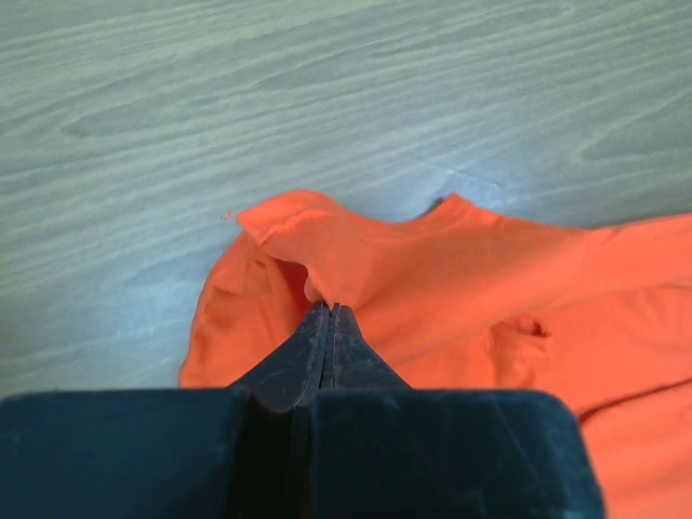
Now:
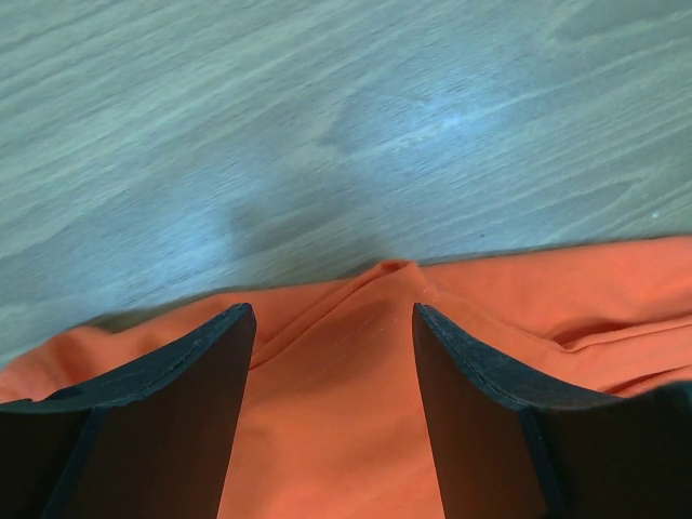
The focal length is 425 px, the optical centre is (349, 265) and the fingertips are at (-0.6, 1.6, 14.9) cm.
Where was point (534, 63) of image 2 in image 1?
[567, 170]
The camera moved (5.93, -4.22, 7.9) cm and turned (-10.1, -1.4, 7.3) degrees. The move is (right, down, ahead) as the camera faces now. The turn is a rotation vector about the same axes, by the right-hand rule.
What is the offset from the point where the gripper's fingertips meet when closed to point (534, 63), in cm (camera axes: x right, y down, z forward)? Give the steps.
In image 1: (567, 170)
Lens distortion: small
Without the rotation = (567, 170) rotated by (10.1, 1.4, -7.3) degrees = (575, 55)
Parallax in x = 575 - 534 = 41 px
Pixels from centre = 575 - 349 = 226 px
Depth = (focal length · move right - pixels from centre · move ahead) / parallax = (425 · 5.93 - 226 · 7.9) / 41 = (2520.25 - 1785.4) / 41 = 734.85 / 41 = 17.9 cm
Right of the camera ≈ 7.9 cm
Down from the camera ≈ -8.6 cm
Offset = (right, down, depth) - fingertips = (7.9, -8.6, 17.9) - (-0.6, 1.6, 14.9) = (8.5, -10.2, 3.0) cm
Would the fingertips close on that exact spot? no
